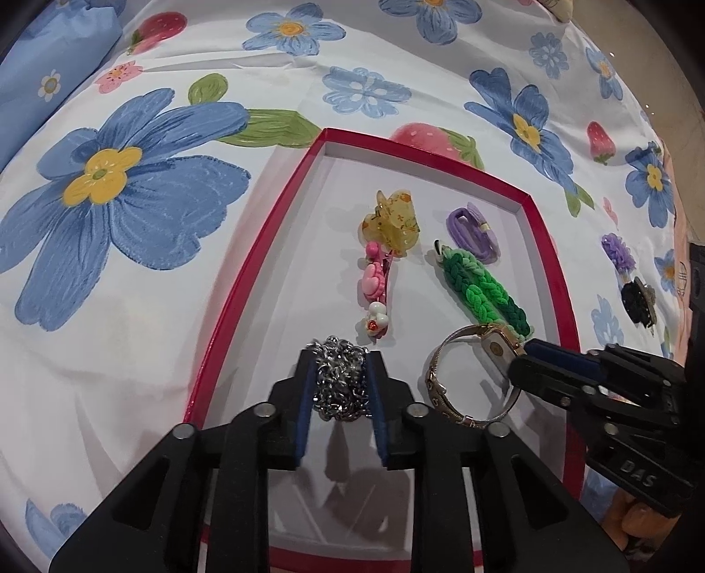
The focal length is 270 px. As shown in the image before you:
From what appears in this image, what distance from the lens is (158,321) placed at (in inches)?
4.69

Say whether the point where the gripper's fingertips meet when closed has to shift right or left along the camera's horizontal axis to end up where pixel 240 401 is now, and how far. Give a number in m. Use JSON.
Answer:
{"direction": "left", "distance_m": 0.046}

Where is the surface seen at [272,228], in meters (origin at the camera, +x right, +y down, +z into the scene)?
(-0.039, -0.035, 0.150)

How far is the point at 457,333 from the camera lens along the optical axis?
0.147 m

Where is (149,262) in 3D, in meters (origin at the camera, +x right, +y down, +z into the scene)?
(-0.112, -0.016, 0.132)

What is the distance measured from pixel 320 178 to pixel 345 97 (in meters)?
0.168

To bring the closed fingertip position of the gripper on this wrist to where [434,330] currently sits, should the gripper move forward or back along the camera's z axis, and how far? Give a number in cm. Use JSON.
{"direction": "forward", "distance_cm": 2.3}

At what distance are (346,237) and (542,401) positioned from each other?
177 millimetres

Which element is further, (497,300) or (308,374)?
(497,300)

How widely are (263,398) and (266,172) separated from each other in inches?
6.17

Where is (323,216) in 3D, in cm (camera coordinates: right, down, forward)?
(-1.2, -5.1, 18.2)

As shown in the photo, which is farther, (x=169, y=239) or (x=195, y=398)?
(x=169, y=239)

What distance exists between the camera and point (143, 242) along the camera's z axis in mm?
137

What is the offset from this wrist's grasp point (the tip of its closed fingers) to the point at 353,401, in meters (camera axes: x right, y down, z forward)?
(0.006, 0.018, -0.009)

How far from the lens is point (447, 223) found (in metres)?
0.203

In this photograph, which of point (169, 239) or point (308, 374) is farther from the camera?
point (169, 239)

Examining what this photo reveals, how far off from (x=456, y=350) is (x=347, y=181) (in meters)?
0.150

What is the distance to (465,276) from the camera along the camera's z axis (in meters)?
0.164

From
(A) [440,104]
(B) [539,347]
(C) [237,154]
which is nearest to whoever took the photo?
(B) [539,347]

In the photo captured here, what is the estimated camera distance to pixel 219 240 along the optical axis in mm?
151

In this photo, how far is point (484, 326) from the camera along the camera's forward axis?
0.470 feet

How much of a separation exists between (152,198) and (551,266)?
0.310m

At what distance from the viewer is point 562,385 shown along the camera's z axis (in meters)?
0.093

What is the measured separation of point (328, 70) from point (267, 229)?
0.277m

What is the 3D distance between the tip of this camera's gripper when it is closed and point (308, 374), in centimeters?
3.2

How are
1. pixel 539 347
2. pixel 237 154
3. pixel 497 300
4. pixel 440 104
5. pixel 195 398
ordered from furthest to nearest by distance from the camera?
pixel 440 104, pixel 237 154, pixel 497 300, pixel 539 347, pixel 195 398

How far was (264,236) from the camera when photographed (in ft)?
0.466
